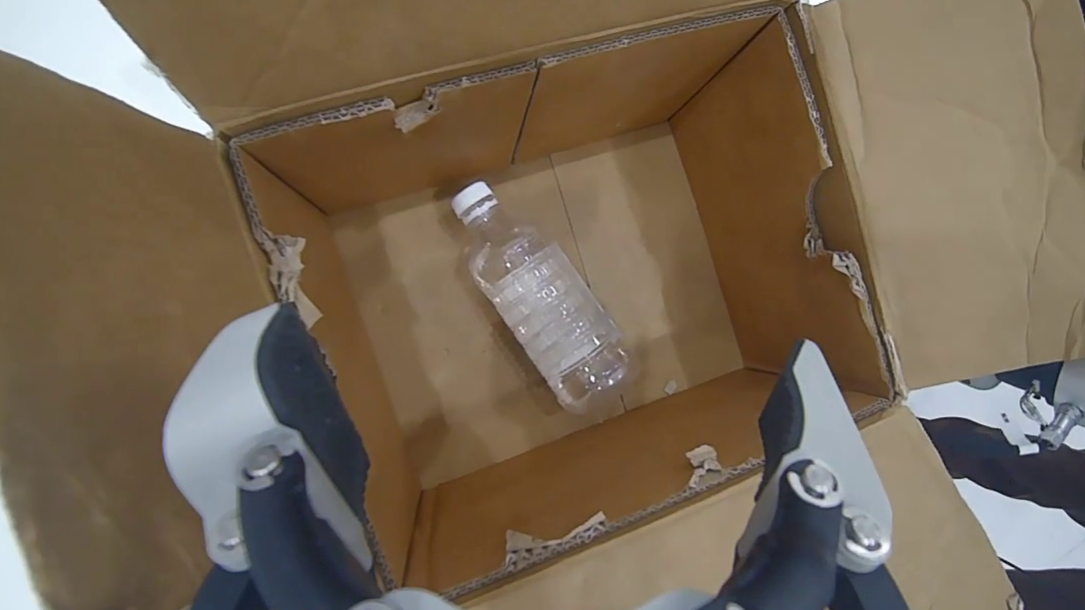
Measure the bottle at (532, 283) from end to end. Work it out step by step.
Real span ≈ 17.8 cm
Edge pixels: (465, 187), (608, 392)
Span in the image = √((608 − 465)² + (392 − 187)²) = 250 px
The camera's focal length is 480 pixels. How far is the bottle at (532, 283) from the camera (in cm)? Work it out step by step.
Depth = focal length × real span / span in the image = 480 × 17.8 / 250 = 34.2 cm
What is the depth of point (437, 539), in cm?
27.6
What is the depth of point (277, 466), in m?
0.082
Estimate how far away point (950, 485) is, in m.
0.250
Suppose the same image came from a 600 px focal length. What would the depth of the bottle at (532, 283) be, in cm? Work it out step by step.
Depth = focal length × real span / span in the image = 600 × 17.8 / 250 = 42.7 cm
